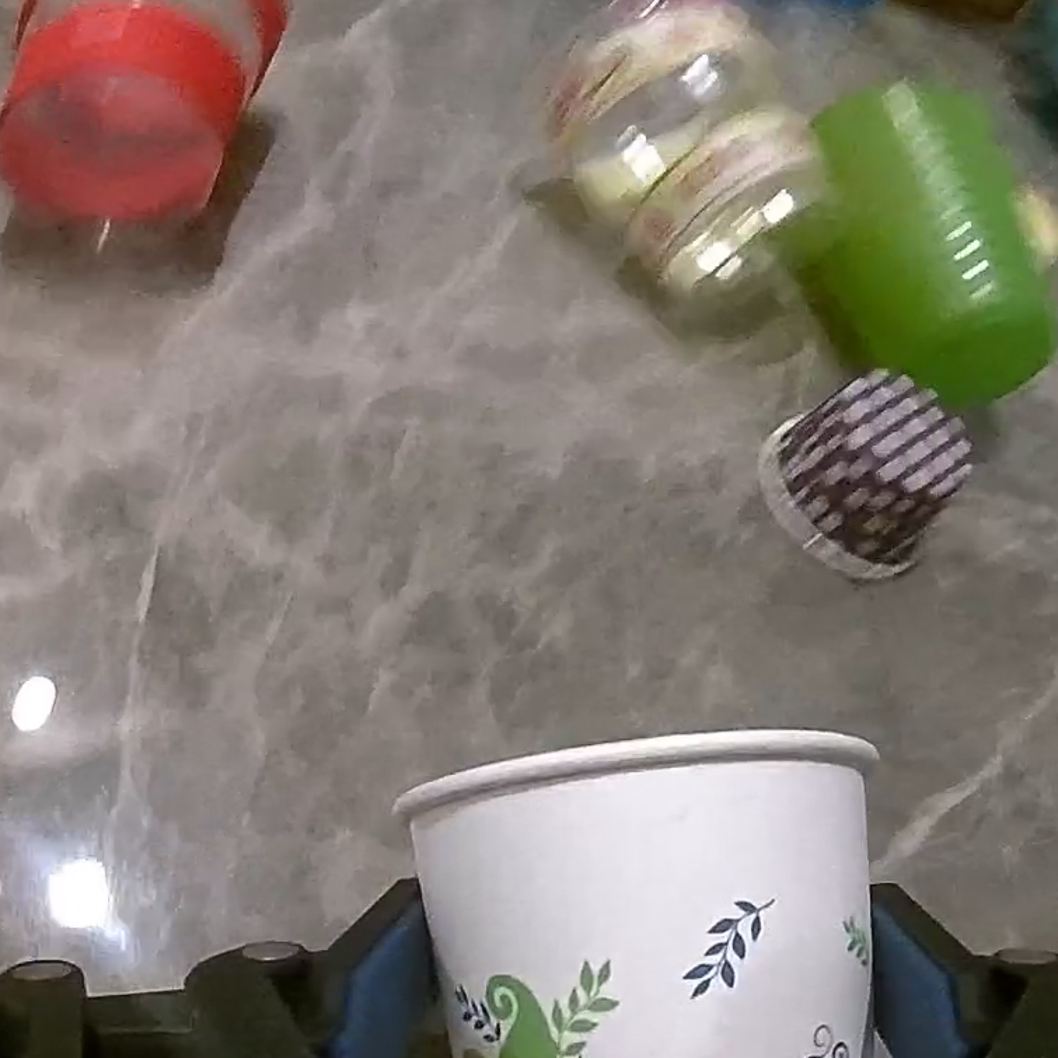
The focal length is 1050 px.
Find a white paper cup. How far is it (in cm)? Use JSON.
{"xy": [649, 921], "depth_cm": 11.7}
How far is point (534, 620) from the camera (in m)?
0.21
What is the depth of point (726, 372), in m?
0.28
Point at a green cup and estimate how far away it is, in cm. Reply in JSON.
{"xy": [922, 276], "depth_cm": 26.5}
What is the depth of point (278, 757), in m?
0.18
